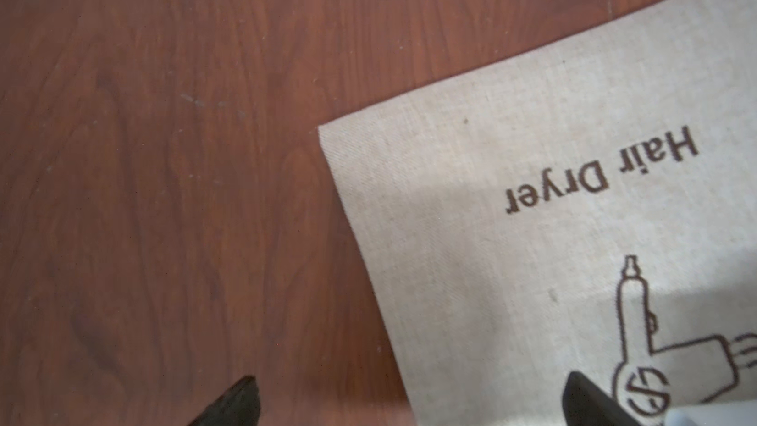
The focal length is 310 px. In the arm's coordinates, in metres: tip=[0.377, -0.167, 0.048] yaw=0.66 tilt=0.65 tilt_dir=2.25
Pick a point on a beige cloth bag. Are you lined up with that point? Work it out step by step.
Beige cloth bag: at (602, 201)
Where the gripper would land, going straight down: (416, 352)
Error right in the picture: about 0.082 m
Error up in the picture: about 0.059 m
Picture right, in the arm's axes = (cos(yaw), sin(yaw)) = (cos(0.66), sin(0.66)) = (0.790, 0.613)
Picture up, in the arm's axes = (-sin(yaw), cos(yaw)) = (-0.613, 0.790)
Move = error right * picture right + error up * picture up = 0.082 * (0.790, 0.613) + 0.059 * (-0.613, 0.790) = (0.029, 0.097) m
Goal = tip + move = (0.377, -0.167) + (0.029, 0.097) = (0.406, -0.070) m
Distance to move = sqrt(0.029^2 + 0.097^2) = 0.101 m
Lined up (within 0.02 m)? 0.101 >= 0.02, so no
